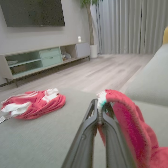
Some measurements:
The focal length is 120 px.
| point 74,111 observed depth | 0.38 m |
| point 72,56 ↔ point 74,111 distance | 2.72 m |
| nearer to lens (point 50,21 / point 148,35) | point 50,21 |
